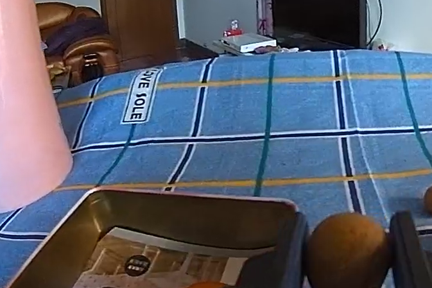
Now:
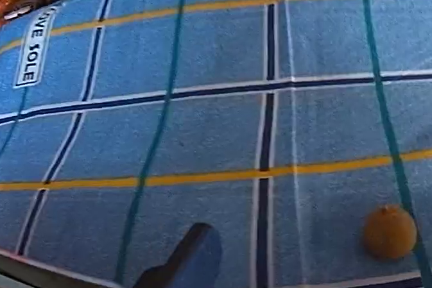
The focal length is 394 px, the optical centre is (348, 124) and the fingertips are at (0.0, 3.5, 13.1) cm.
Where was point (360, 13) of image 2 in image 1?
[400, 89]
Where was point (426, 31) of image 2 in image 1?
out of view
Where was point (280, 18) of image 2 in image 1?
[345, 91]
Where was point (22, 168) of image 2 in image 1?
[141, 175]
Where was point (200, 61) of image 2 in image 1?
[288, 116]
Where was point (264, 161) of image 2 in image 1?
[348, 172]
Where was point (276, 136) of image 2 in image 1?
[353, 160]
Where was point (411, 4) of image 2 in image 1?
out of view
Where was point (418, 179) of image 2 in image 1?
out of view
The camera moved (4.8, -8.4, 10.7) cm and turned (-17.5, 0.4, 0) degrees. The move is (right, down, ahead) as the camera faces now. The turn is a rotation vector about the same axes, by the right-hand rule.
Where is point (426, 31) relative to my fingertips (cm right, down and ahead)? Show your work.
Same point in image 1: out of view, so can't triangulate
Estimated depth: about 30.8 cm
Right of the camera: about 6.4 cm
Down from the camera: about -7.6 cm
Offset = (right, down, depth) - fingertips = (6.4, -7.6, 30.8) - (0.0, 3.5, 13.1) = (6.4, -11.1, 17.7) cm
Between the fingers? no
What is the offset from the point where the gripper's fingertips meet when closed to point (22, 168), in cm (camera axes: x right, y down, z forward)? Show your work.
Same point in image 1: (141, 175)
Lens distortion: too large to triangulate
Estimated depth: about 21.4 cm
Right of the camera: about -23.9 cm
Down from the camera: about 3.2 cm
Offset = (right, down, depth) - fingertips = (-23.9, 3.2, 21.4) - (0.0, 3.5, 13.1) = (-23.9, -0.3, 8.3) cm
Between the fingers? no
